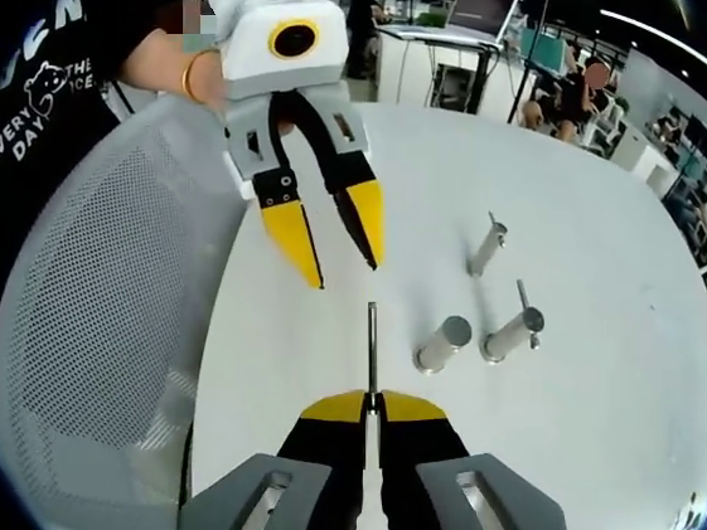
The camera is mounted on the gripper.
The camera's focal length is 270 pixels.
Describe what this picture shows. A gripper with yellow-tipped jaws holds a thin metal rod over a white table with three metal posts, while a second, similar gripper is held nearby by a person in a black shirt.
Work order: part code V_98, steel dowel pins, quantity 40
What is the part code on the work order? V_98
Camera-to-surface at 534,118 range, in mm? About 1470 millimetres.
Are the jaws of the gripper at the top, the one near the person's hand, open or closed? Open
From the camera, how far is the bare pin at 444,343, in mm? About 140 millimetres.
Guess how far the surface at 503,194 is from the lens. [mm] About 313 millimetres.
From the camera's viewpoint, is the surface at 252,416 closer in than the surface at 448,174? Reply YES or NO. YES.
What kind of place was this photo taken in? It looks like an indoor office or workshop with desks and people in the background.
